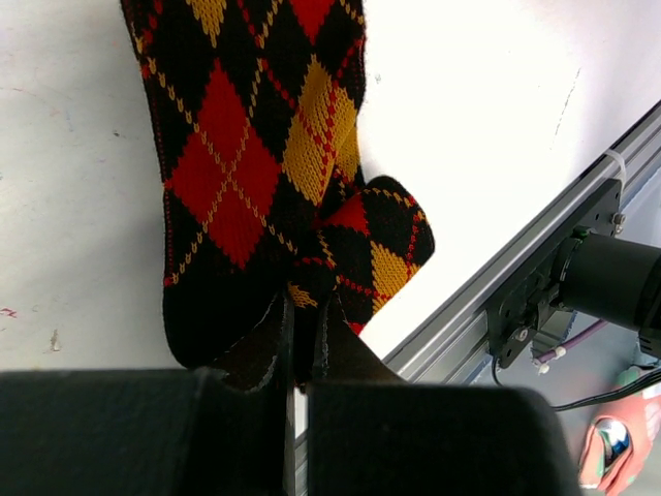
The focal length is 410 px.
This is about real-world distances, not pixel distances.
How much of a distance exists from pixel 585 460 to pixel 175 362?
69.8 cm

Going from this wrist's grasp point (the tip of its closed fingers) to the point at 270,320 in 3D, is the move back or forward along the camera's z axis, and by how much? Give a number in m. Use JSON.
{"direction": "back", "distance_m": 0.040}

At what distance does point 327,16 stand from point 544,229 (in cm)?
24.8

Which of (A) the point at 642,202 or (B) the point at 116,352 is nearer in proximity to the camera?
(B) the point at 116,352

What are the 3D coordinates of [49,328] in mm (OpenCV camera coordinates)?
(-80, 22, 114)

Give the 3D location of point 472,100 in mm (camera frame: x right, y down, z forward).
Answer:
(74, -77, 208)

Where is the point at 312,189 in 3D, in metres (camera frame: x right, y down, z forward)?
(-0.005, -0.019, 0.127)

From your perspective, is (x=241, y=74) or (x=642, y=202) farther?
(x=642, y=202)

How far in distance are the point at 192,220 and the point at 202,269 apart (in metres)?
0.015

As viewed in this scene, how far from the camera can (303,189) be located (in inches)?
4.98

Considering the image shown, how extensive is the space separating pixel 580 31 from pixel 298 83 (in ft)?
0.781

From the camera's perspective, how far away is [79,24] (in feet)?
0.327

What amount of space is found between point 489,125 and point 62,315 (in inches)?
8.52

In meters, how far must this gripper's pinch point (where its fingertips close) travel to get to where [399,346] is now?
0.097

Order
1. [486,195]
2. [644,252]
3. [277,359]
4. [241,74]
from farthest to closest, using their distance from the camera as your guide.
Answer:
[644,252] → [486,195] → [241,74] → [277,359]

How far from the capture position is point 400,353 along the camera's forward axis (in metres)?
0.230

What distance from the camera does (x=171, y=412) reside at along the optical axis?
31 mm

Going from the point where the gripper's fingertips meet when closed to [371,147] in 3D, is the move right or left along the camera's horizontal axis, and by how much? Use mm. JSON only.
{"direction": "right", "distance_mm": 24}

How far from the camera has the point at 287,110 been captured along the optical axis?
12.3cm

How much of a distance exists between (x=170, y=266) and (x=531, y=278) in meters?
0.256

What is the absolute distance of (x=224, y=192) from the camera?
0.121m

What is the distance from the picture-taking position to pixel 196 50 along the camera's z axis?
109 millimetres

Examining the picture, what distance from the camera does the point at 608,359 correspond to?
0.551 m

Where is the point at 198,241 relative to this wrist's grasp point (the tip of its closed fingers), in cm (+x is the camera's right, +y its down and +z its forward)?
(-3.3, -2.0, -2.7)

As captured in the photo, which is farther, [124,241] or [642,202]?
[642,202]

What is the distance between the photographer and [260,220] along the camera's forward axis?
12.6cm

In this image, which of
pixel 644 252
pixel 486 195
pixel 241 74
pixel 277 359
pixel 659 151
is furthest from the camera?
pixel 659 151
